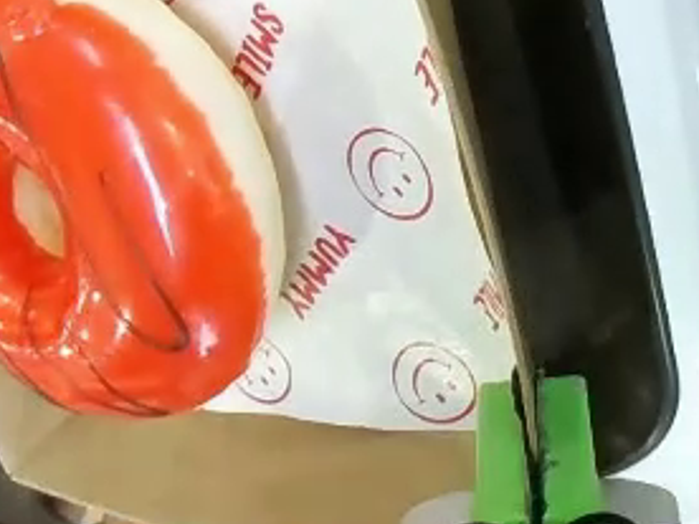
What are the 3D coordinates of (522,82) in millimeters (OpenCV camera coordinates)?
(32, -33, 167)

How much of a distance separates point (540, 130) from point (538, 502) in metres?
0.07

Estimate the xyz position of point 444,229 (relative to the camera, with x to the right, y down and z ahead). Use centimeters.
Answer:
(1.6, -0.6, 15.8)

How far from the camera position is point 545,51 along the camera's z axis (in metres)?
0.16

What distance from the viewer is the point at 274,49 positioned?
0.492 ft

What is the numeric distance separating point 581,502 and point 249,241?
0.07 metres

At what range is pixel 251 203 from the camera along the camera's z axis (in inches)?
5.83

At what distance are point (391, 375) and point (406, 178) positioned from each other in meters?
0.04

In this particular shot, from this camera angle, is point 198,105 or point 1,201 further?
point 1,201

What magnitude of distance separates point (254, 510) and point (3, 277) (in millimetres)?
70

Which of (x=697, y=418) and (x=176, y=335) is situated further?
(x=697, y=418)

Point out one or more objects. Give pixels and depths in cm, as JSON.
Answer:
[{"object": "brown cardboard box", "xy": [378, 59], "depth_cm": 14.6}, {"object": "red-glazed donut", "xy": [89, 201], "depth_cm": 14.6}]

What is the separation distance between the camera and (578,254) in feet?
0.59

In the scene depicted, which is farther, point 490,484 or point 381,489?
point 381,489

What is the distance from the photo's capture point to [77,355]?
164 millimetres

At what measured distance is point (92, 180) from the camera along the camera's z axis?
0.471 feet

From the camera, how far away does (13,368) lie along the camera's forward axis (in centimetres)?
17.6

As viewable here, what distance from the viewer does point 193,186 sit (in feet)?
0.46
